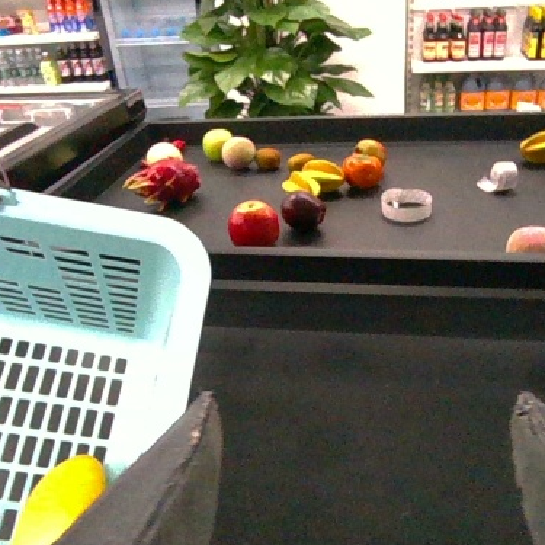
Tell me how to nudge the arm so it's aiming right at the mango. left 17.8 centimeters, then down 26.3 centimeters
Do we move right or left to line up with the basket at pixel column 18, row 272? left
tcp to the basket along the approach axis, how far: 27.8 centimeters
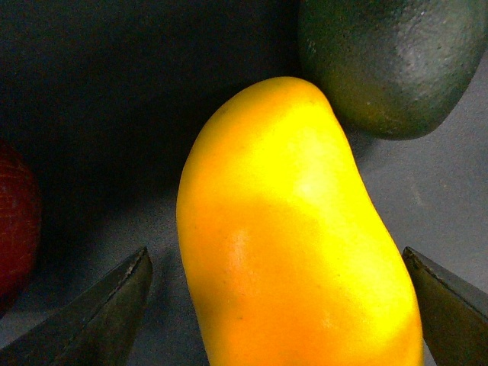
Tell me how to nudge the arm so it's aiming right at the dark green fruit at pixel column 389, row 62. right 3.1 centimeters, then up 5.8 centimeters
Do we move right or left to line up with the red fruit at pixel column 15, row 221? left
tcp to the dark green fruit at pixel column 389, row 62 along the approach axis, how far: 1.2 centimeters
